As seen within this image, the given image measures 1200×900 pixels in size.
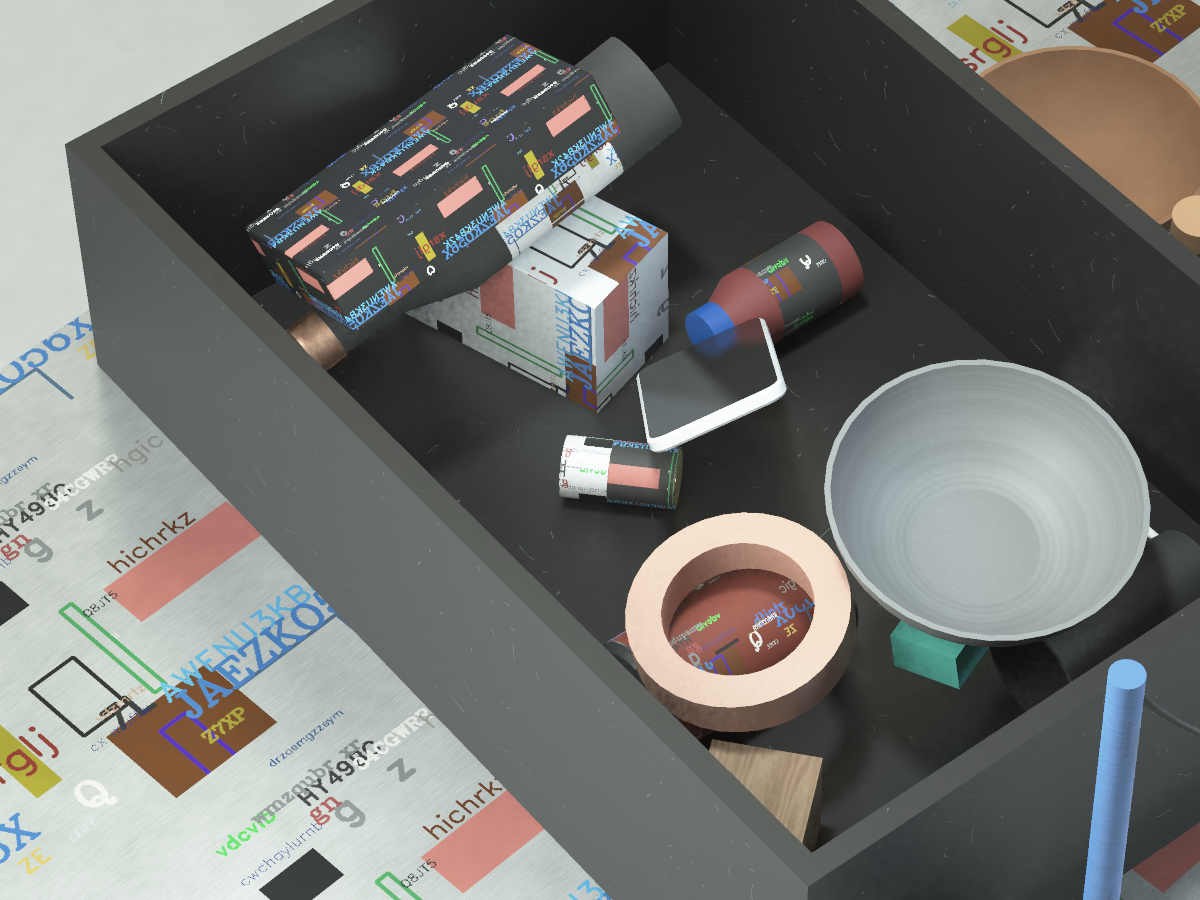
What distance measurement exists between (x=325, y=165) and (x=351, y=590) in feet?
0.895

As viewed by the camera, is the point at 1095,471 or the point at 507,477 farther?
the point at 507,477

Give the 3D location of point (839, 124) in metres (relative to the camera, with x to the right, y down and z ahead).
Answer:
(0.131, -0.178, 2.481)

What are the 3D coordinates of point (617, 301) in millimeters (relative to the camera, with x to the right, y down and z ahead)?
(9, -78, 2391)

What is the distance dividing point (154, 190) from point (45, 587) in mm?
217

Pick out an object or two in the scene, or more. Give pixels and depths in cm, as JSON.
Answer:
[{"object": "bowl", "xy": [986, 502], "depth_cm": 226.5}, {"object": "box", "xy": [433, 180], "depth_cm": 227.9}]

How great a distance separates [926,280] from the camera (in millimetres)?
2487

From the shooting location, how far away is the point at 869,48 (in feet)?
7.919

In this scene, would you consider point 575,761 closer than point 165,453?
Yes

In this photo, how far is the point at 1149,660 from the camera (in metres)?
2.105

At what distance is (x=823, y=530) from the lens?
7.801 feet

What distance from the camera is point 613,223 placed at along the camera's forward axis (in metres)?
2.410

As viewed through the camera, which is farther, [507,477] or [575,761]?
[507,477]

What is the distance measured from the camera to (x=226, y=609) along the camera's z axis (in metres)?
2.353

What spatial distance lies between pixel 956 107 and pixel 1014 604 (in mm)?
289

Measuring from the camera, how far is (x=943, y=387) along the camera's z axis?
2260 millimetres

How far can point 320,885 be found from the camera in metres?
2.237

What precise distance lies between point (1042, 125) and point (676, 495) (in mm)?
343
